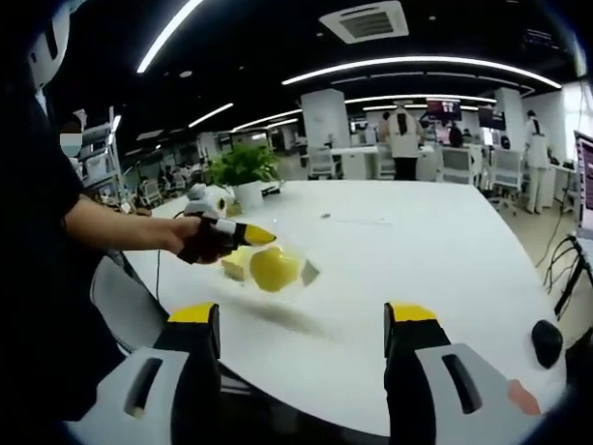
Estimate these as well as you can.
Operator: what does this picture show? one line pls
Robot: Someone at a white office table using a handheld gripper near yellow objects, seen from between another gripper's fingers.
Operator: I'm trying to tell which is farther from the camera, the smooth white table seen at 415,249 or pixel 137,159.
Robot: pixel 137,159
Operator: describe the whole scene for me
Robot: A wide fisheye view over a big white table in an open office with a dark ceiling and long strip lights. A person in dark clothes on the left holds a yellow-tipped handheld gripper near some yellow objects, with a potted plant behind it. Two more yellow-tipped gripper fingers show at the bottom, and people, desks and chairs are in the background.
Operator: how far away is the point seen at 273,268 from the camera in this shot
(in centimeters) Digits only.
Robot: 31.2
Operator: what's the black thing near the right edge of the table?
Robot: a computer mouse
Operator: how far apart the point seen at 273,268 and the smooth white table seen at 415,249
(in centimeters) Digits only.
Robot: 36.3
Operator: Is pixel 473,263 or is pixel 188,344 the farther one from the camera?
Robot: pixel 473,263
